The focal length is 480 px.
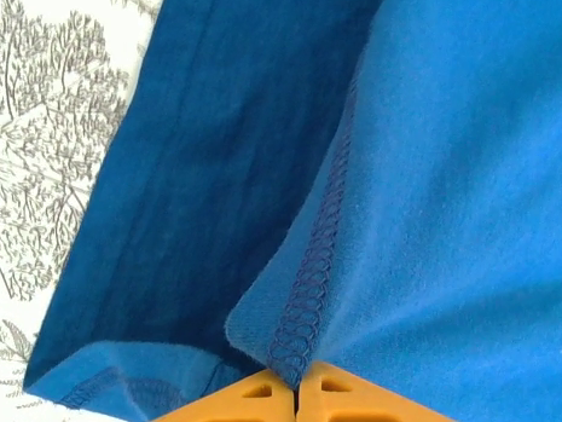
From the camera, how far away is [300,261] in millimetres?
112

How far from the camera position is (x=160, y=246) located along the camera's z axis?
188 mm

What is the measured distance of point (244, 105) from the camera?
191 millimetres

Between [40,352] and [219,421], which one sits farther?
[40,352]

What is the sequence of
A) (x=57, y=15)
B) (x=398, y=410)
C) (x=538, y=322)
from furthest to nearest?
(x=538, y=322)
(x=57, y=15)
(x=398, y=410)

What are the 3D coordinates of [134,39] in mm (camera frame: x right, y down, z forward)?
(-53, -62, 171)

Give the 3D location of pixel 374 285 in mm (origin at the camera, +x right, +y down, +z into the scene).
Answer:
(39, 31, 197)

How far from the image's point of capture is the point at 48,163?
16.7cm

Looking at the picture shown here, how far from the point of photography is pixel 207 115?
18.5 centimetres

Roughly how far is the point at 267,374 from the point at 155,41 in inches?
5.29

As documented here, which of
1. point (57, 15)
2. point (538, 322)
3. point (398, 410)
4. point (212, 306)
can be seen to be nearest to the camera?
point (398, 410)

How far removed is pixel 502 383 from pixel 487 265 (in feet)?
0.213

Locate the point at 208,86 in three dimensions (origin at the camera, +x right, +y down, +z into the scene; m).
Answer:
(-0.028, -0.048, 0.184)

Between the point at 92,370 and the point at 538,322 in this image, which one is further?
the point at 538,322

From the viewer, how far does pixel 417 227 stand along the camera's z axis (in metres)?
0.200

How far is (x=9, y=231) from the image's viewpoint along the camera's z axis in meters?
0.166

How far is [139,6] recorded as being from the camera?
17.0 cm

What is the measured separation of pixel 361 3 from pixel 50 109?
0.132 m

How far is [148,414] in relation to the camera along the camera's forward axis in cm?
18.0

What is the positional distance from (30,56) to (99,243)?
0.226ft

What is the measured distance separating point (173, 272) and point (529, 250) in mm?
167

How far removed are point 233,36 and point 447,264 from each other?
0.425ft

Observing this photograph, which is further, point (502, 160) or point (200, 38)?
point (502, 160)
